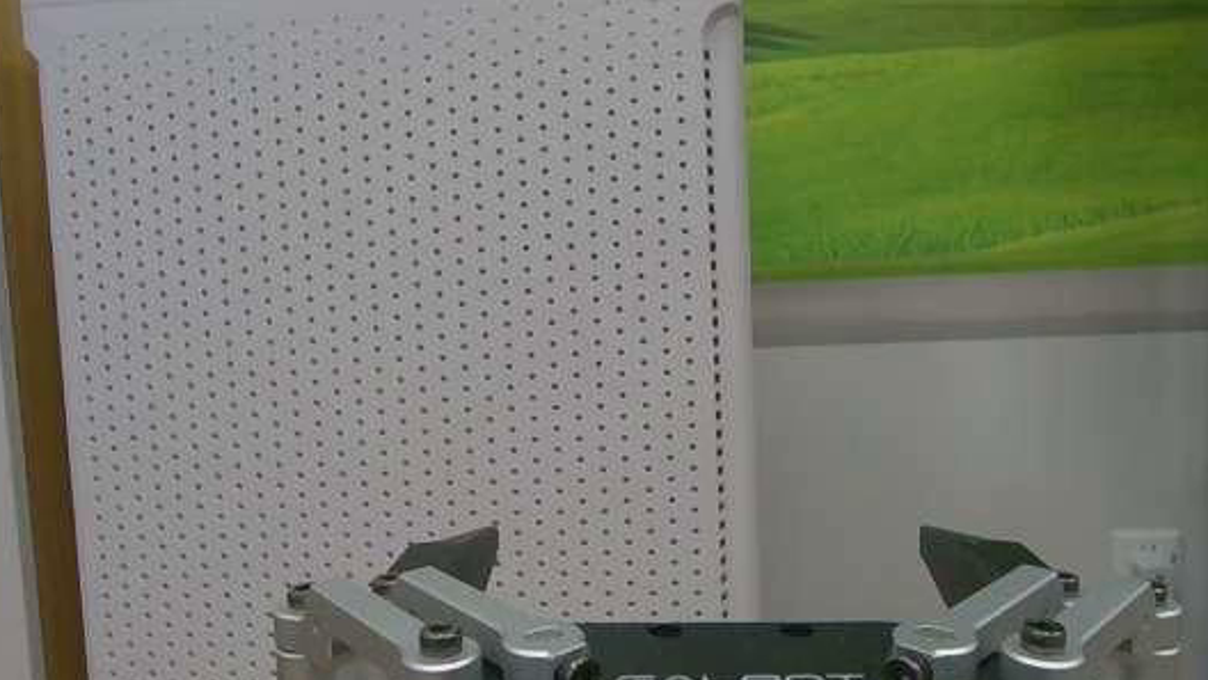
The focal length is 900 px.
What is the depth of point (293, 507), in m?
0.71
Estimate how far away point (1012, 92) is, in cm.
114.5
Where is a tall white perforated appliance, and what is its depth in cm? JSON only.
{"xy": [399, 198], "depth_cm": 68.2}
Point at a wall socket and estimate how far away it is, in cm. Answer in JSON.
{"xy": [1147, 552], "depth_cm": 116.7}
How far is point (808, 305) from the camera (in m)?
1.20
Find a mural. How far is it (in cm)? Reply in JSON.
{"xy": [998, 37], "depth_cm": 114.1}
